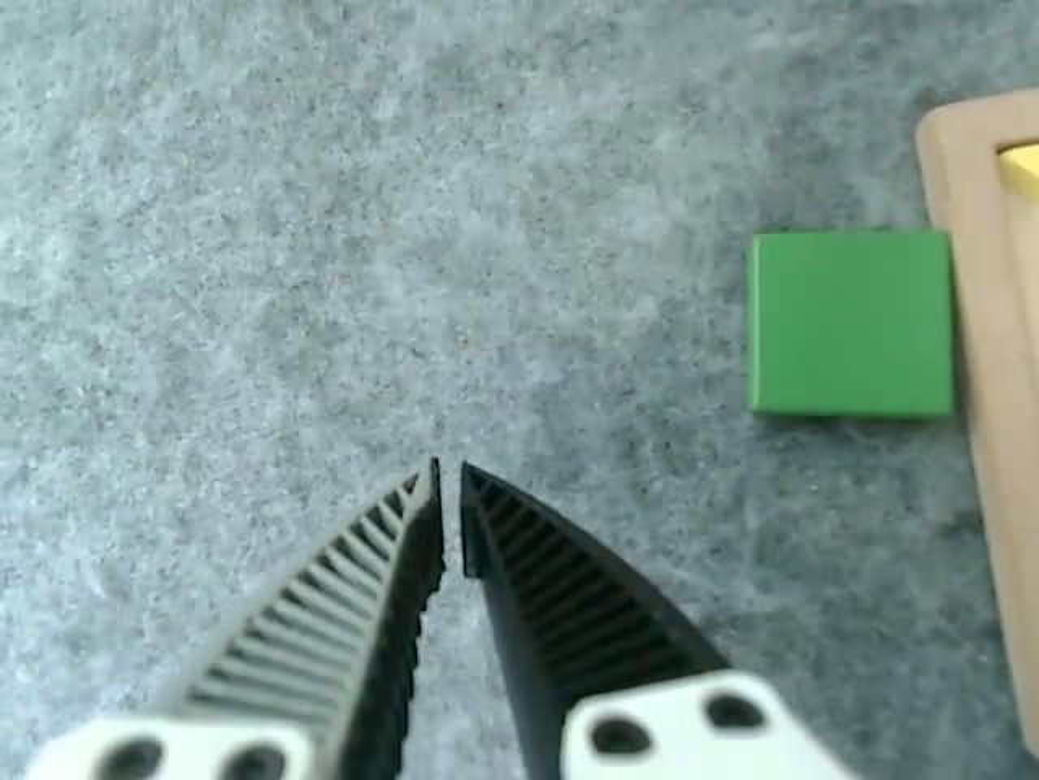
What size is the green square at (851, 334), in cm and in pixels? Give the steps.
Real size ≈ 3.3 cm
Edges: (850, 233), (852, 415)
Apparent size = √((852 - 850)² + (415 - 233)²) = 182 px
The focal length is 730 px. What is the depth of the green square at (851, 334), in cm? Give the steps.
Distance from the camera = focal length · real size / apparent size = 730 · 3.3 / 182 = 13.2 cm
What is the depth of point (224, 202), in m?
0.168
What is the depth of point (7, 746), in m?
0.166
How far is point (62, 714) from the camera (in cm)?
16.4
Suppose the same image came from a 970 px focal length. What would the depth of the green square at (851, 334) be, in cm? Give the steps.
Distance from the camera = focal length · real size / apparent size = 970 · 3.3 / 182 = 17.6 cm
